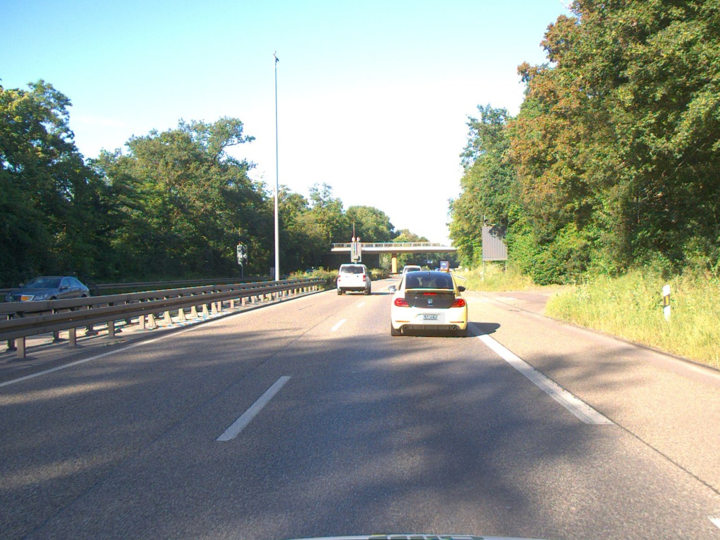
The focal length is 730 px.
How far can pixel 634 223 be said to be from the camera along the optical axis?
27.6 metres

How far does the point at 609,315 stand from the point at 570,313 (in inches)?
150

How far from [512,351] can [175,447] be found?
8.99 m

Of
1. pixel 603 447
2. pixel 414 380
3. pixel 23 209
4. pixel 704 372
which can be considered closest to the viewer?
pixel 603 447

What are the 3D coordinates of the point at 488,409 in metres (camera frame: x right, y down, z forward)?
(1.45, 1.50, 8.15)

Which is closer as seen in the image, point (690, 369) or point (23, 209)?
point (690, 369)

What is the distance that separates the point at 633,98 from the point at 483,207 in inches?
1591

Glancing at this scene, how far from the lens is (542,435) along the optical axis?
6844 millimetres

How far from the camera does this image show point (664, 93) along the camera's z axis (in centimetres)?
1932

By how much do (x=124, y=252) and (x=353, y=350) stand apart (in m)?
53.0

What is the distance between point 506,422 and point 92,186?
47.3 metres

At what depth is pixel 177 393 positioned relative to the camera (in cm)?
919

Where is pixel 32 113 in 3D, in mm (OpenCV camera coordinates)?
(-20035, -9125, 45197)

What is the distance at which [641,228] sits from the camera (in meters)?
26.3

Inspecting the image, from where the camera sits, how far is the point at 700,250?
20.2 m

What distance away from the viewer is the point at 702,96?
683 inches

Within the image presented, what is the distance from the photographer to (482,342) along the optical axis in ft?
51.4

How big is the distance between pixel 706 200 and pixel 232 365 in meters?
14.5

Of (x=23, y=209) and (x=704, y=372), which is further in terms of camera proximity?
(x=23, y=209)

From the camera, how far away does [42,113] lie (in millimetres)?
46376

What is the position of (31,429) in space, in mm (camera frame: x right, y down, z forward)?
(-3167, 1470, 7142)

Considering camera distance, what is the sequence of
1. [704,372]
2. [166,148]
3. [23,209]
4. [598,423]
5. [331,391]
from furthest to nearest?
[166,148] → [23,209] → [704,372] → [331,391] → [598,423]
